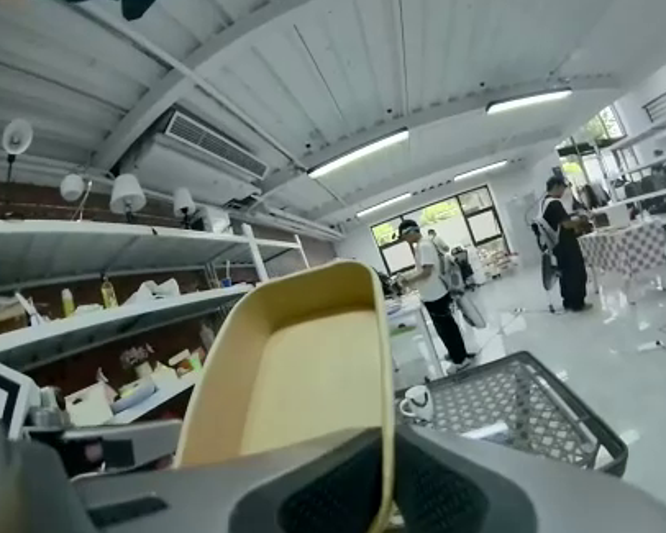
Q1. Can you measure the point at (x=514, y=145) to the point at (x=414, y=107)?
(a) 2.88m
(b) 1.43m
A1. a

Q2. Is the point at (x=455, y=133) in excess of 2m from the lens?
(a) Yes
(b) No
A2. a

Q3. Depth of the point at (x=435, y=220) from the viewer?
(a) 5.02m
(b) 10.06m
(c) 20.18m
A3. a

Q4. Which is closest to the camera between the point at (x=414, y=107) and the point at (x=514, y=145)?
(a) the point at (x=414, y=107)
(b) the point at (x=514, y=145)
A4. a

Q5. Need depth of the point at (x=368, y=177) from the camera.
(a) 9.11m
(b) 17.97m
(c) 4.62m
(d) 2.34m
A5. c

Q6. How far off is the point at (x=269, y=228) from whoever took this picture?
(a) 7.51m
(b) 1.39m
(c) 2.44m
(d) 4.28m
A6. d

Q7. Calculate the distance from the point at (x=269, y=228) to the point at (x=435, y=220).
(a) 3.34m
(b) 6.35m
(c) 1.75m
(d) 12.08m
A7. a

